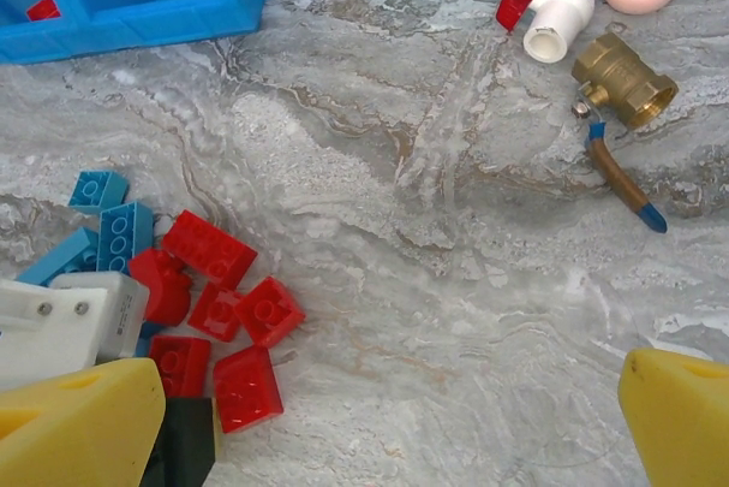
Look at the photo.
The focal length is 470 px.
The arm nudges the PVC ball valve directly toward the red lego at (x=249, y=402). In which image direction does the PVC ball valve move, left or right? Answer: left
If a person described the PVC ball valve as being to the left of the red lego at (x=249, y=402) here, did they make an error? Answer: yes
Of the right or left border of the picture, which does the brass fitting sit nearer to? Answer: right
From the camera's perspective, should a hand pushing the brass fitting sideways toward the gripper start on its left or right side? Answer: right
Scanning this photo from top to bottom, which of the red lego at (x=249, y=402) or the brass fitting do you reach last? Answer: the red lego
